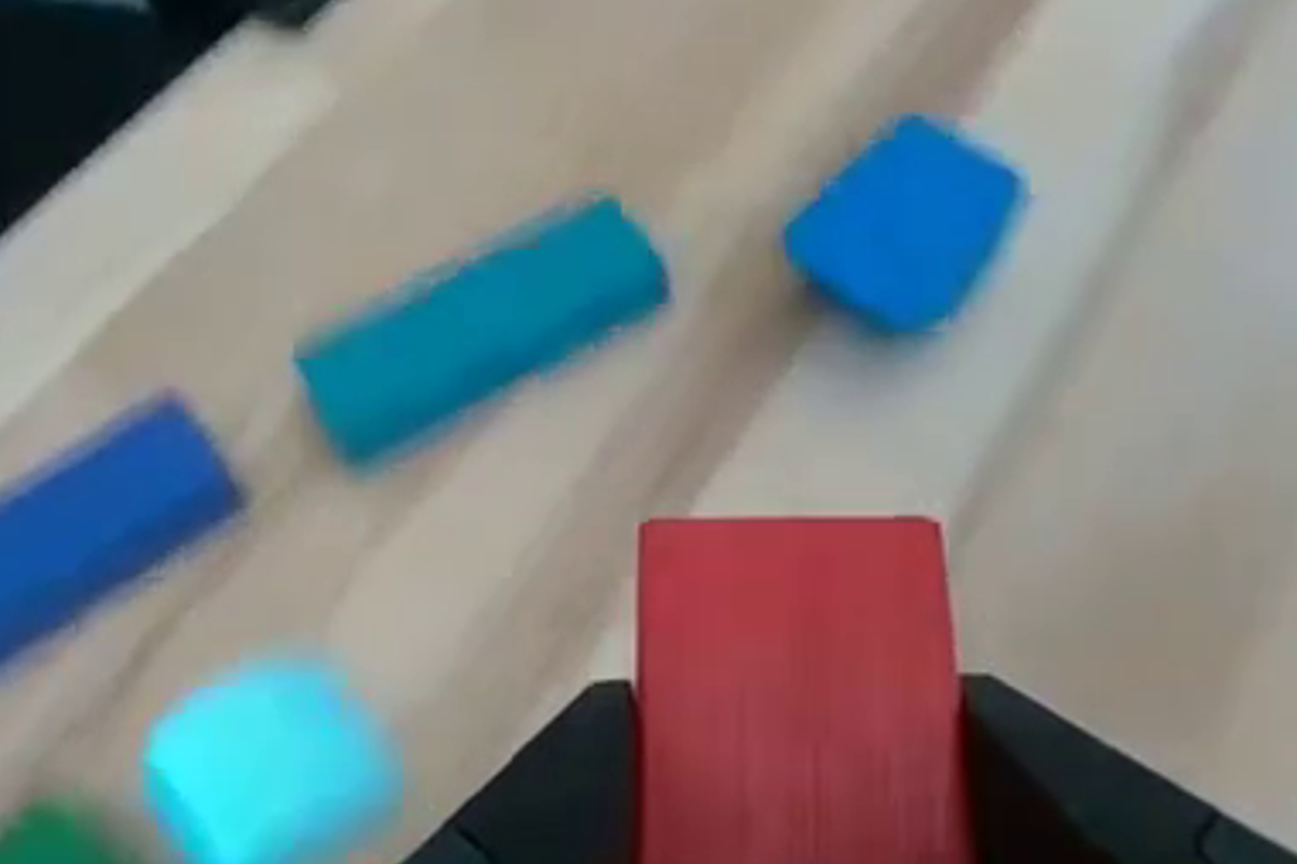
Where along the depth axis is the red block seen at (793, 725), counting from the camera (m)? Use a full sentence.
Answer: From the lens, the red block seen at (793, 725) is about 0.097 metres away.
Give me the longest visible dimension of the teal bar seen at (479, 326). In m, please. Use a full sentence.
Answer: Along its longest axis, the teal bar seen at (479, 326) measures 0.074 metres.
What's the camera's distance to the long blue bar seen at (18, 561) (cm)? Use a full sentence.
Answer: Looking through the camera, the long blue bar seen at (18, 561) is about 19.7 centimetres away.
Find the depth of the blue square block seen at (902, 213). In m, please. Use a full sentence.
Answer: Looking through the camera, the blue square block seen at (902, 213) is about 0.210 metres away.
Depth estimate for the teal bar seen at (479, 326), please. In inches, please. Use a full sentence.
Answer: Along the camera's viewing axis, the teal bar seen at (479, 326) is 8.4 inches out.
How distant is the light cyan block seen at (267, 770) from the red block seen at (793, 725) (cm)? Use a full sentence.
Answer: Taking depth into account, the red block seen at (793, 725) and the light cyan block seen at (267, 770) are 10.6 centimetres apart.
